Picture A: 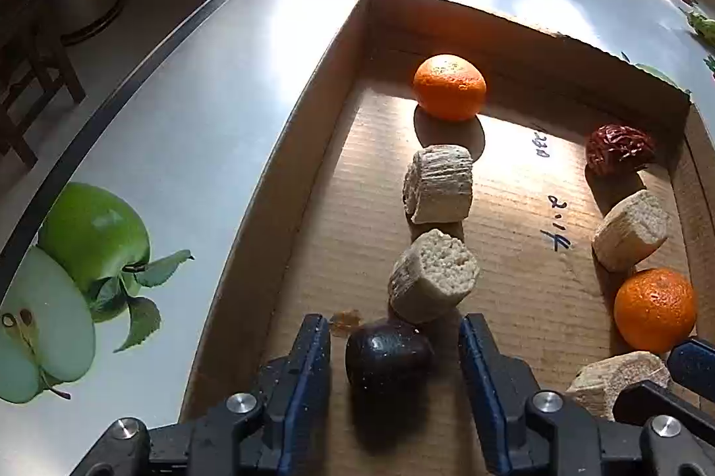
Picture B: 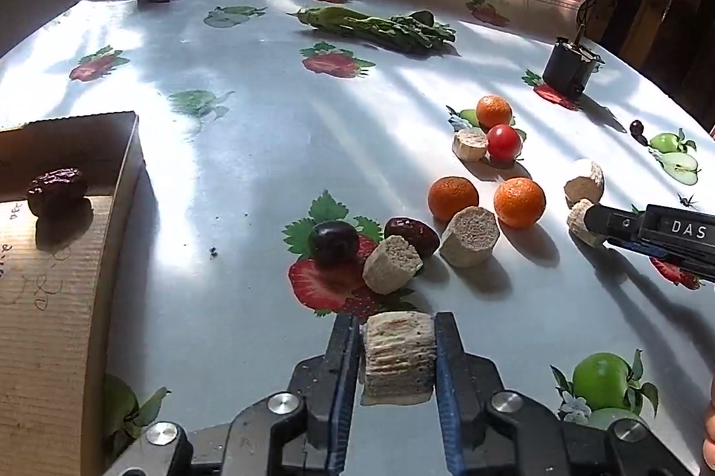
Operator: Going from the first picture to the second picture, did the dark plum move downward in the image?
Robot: no
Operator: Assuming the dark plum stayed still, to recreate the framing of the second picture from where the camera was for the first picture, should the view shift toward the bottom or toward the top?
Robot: toward the bottom
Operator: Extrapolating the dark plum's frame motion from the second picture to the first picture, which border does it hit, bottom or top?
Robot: bottom
